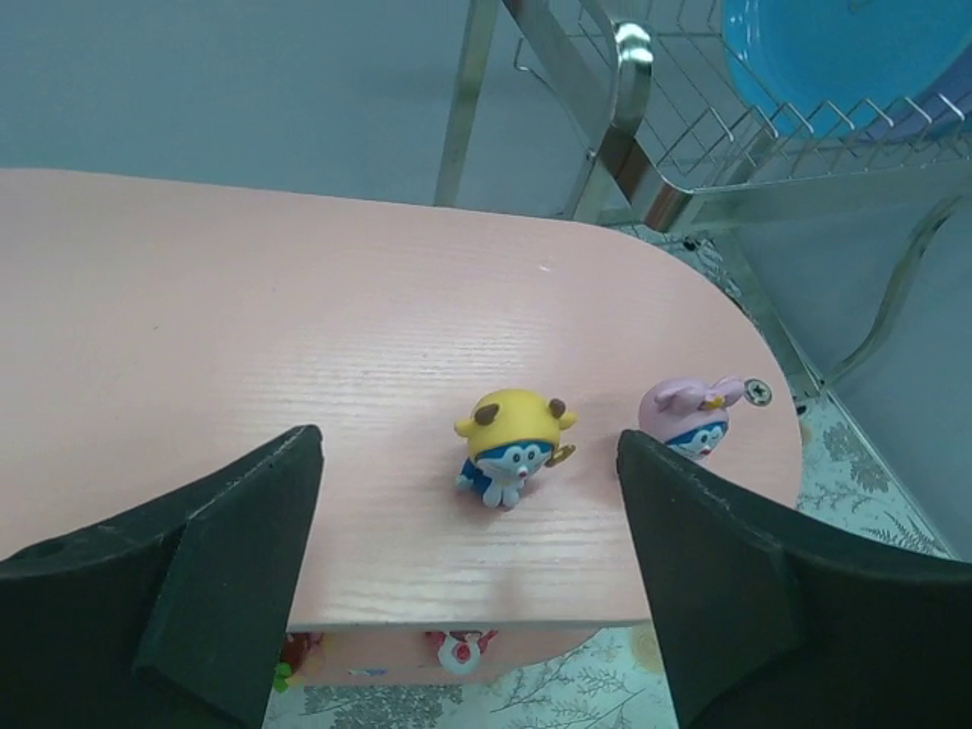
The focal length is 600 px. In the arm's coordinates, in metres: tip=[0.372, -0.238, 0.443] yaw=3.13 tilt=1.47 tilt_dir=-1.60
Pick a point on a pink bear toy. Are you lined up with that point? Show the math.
Pink bear toy: at (684, 413)
Going straight down, the gripper lands at: (432, 523)
Offset right in the image ≈ 0.072 m
Offset up in the image ≈ 0.025 m
Image right, in the arm's axes = (cos(yaw), sin(yaw)) = (cos(3.13), sin(3.13)) = (-1.000, 0.012)
Image up, in the arm's axes = (-sin(yaw), cos(yaw)) = (-0.012, -1.000)
Move = offset right × image right + offset up × image up = 0.072 × (-1.000, 0.012) + 0.025 × (-0.012, -1.000) = (-0.072, -0.024) m
Target = tip + move = (0.372, -0.238) + (-0.072, -0.024) = (0.300, -0.262) m
Distance to move = √((-0.072)² + (-0.024)²) = 0.076 m
Lined up (within 0.02 m)? 0.076 ≥ 0.02, so no
